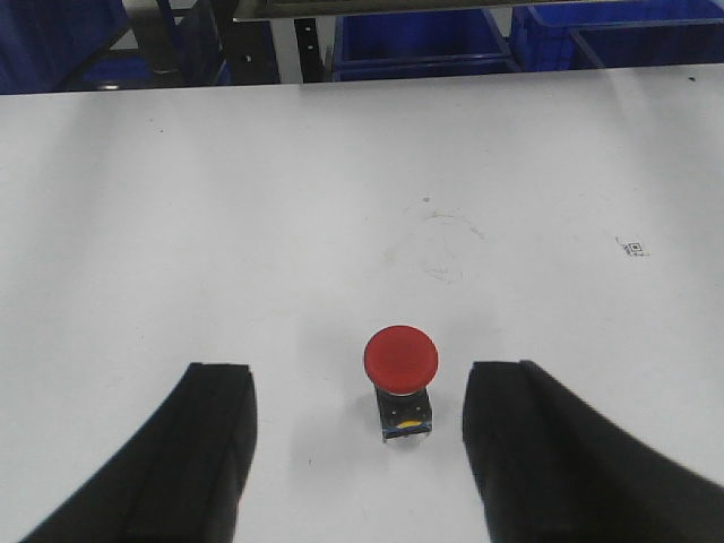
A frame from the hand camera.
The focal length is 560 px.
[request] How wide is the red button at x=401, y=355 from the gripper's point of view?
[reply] Approximately 3.7 centimetres.
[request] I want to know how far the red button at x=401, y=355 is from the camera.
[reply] About 28.8 centimetres from the camera.
